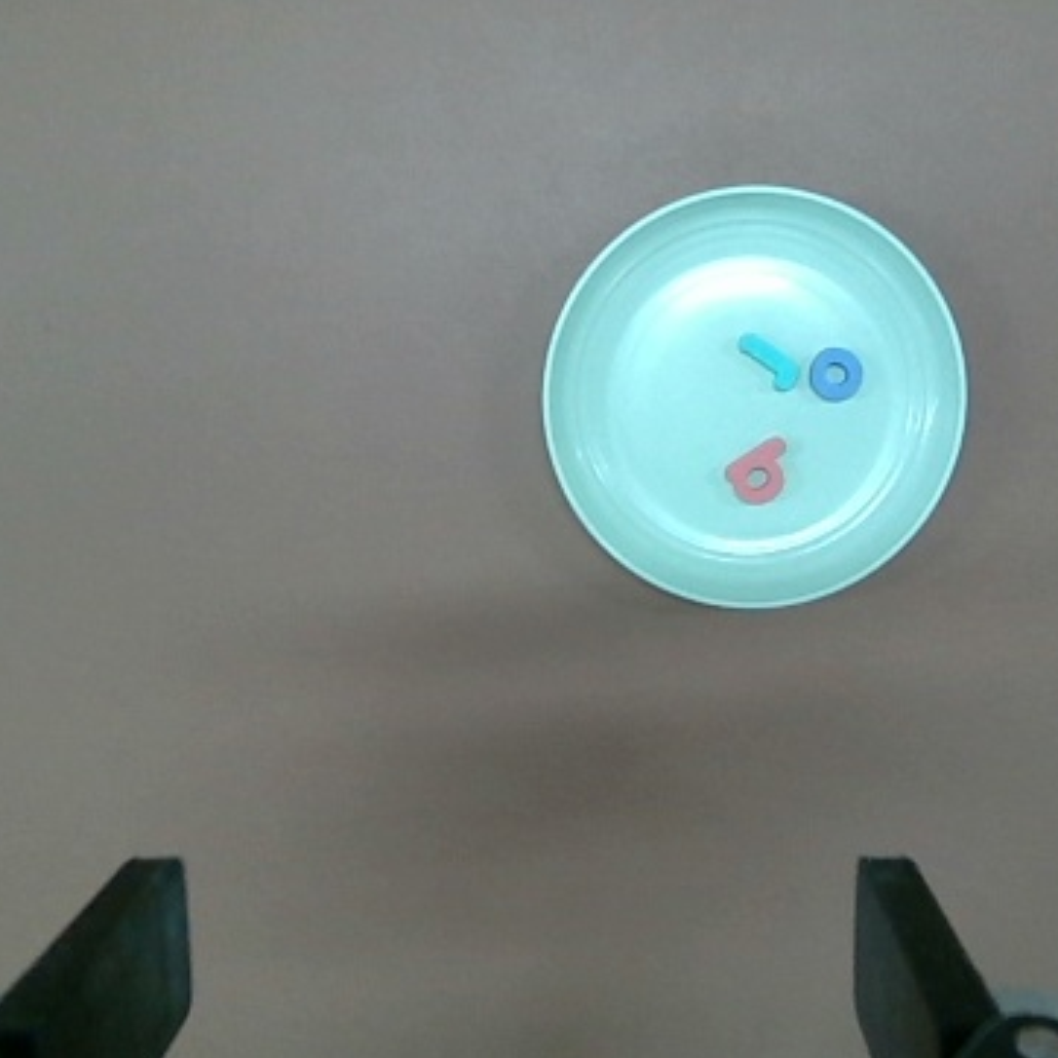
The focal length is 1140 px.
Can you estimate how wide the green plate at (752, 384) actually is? approx. 7.7 inches
